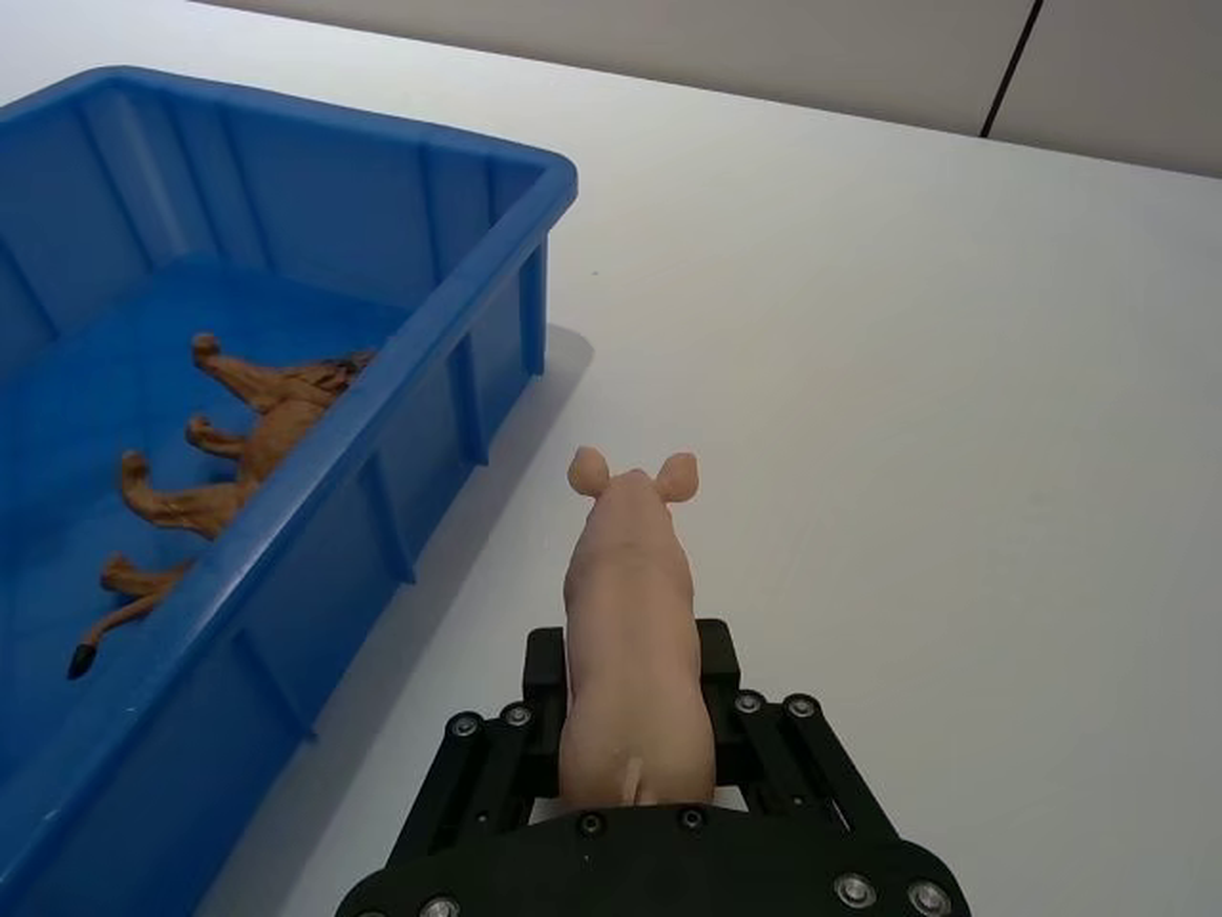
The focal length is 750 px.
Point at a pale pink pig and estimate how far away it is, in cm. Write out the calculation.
Position in the image: (631, 612)
Edge pixels: (566, 628), (695, 628)
Size in the image = 695 - 566 = 129 px
True size ~ 2.6 cm
Depth = focal length * true size / size in the image = 750 * 2.6 / 129 = 15.1 cm
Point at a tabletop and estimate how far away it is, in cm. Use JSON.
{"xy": [993, 423], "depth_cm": 26.7}
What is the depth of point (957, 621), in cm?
21.0
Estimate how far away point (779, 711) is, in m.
0.144
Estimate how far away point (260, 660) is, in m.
0.143
